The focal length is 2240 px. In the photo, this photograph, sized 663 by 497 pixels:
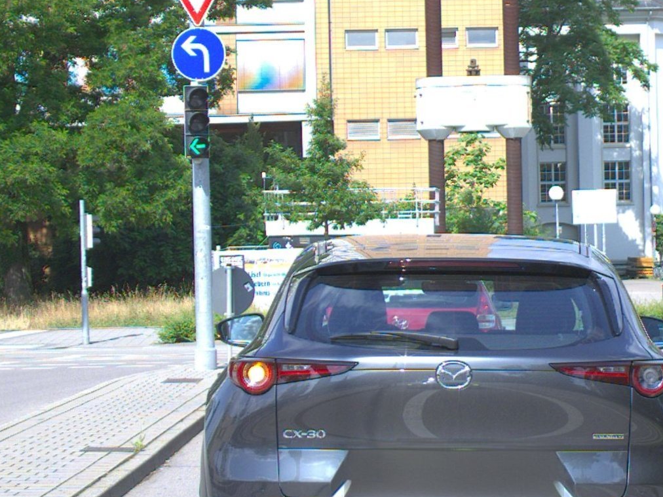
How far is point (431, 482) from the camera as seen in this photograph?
7.52m

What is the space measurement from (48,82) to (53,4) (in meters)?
3.12

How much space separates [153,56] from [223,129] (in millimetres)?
8411

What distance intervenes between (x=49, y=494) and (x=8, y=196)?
5099cm

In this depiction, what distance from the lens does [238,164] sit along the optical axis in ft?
234

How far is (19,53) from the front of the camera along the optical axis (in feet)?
205

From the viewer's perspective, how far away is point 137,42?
215 feet

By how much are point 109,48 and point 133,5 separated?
161 cm

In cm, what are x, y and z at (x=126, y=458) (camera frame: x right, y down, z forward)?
(-133, 135, 1462)

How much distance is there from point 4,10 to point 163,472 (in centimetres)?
4914

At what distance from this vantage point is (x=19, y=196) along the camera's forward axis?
62.6m

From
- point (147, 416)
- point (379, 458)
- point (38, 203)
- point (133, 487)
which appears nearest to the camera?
point (379, 458)

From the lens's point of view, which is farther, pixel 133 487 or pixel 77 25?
pixel 77 25

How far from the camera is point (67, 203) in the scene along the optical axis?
2539 inches

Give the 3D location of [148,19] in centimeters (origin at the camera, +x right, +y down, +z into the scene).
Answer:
(-535, -665, 6612)

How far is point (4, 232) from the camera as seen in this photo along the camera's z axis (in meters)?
63.5

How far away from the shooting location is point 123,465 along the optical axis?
1409 centimetres

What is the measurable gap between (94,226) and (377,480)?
5794 cm

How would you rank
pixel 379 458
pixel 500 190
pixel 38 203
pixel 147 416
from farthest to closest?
pixel 500 190 > pixel 38 203 > pixel 147 416 > pixel 379 458

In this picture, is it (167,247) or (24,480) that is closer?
(24,480)

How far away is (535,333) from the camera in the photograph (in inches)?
310

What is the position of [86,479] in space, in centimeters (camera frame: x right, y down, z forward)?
(-143, 134, 1315)

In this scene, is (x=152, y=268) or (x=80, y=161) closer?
(x=80, y=161)
